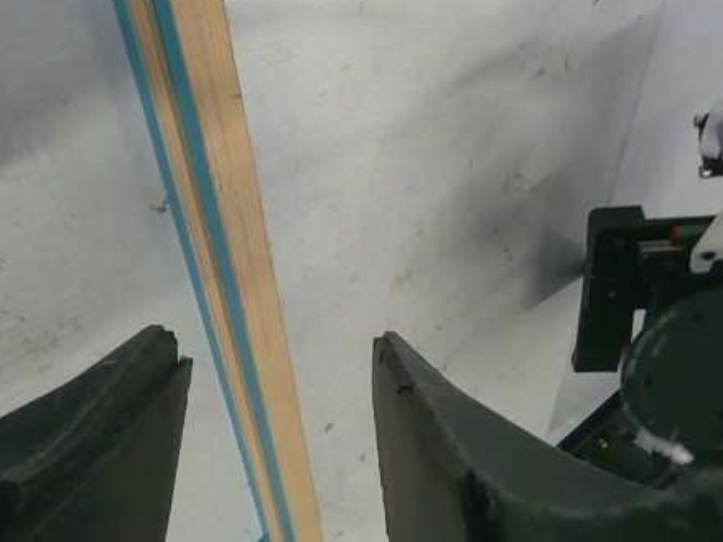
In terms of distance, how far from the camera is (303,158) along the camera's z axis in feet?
0.783

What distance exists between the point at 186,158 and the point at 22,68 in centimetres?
5.0

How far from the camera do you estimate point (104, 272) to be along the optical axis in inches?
8.02

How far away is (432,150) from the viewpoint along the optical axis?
285mm

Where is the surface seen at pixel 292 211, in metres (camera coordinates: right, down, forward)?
(-0.024, -0.021, 0.246)

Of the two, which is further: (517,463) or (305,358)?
(305,358)

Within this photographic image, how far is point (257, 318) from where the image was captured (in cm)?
22.8

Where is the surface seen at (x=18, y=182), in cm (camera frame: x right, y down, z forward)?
(-8.7, -2.3, 17.4)

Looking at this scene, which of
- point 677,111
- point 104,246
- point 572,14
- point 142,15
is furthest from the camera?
point 677,111

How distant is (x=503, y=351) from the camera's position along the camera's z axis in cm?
41.0

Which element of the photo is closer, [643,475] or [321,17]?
[321,17]

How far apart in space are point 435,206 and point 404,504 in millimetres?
211

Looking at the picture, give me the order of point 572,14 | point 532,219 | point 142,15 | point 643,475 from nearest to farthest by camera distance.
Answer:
point 142,15
point 572,14
point 532,219
point 643,475

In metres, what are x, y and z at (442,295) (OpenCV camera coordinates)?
(0.037, 0.011, 0.338)

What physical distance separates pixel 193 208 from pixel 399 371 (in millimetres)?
115

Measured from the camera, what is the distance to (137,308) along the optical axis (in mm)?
218

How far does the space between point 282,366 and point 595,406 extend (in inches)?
14.97

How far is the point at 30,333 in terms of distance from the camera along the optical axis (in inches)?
7.71

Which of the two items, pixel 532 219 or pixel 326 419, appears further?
pixel 532 219

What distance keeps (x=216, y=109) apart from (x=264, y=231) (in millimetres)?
44

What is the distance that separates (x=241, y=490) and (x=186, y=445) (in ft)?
0.157

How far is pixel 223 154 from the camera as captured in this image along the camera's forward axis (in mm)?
189

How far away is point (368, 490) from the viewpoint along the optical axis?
37.7cm
